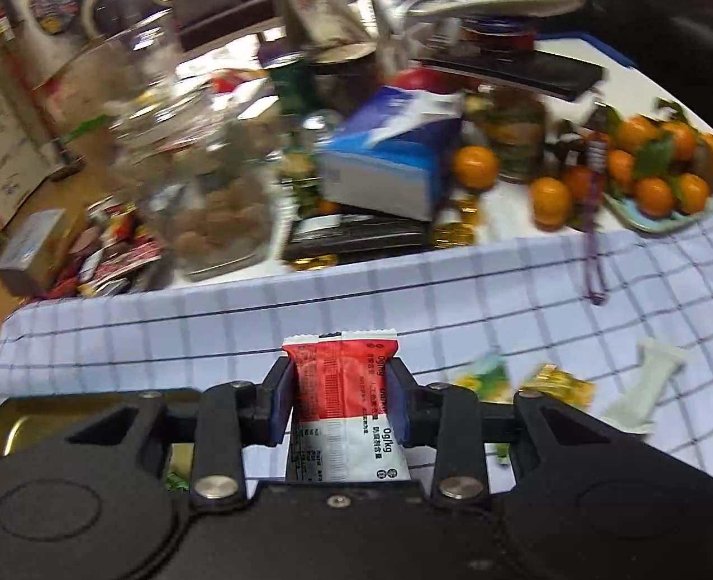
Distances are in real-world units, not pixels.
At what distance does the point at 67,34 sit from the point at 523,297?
9.075 feet

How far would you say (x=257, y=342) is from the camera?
33.4cm

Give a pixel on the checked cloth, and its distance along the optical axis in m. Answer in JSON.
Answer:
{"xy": [443, 302], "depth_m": 0.323}

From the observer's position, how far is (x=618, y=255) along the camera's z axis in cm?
31.1

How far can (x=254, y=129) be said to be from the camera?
1.681 feet

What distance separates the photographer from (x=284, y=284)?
33.0 cm

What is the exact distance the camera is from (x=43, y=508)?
4.2 centimetres

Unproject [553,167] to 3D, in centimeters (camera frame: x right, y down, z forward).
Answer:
(21.5, -12.9, 40.3)

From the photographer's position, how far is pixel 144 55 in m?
0.27

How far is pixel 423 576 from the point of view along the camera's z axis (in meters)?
0.04

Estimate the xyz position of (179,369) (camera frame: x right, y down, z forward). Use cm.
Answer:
(-15.3, 7.1, 33.7)

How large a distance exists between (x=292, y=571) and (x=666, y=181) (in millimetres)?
417

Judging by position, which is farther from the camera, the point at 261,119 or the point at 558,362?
the point at 261,119

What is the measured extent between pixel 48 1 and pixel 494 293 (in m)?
2.77

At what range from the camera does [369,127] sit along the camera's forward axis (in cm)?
36.3

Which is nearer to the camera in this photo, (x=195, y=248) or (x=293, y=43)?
(x=195, y=248)

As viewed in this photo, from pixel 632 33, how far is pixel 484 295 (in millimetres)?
895

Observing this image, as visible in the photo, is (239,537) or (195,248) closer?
(239,537)
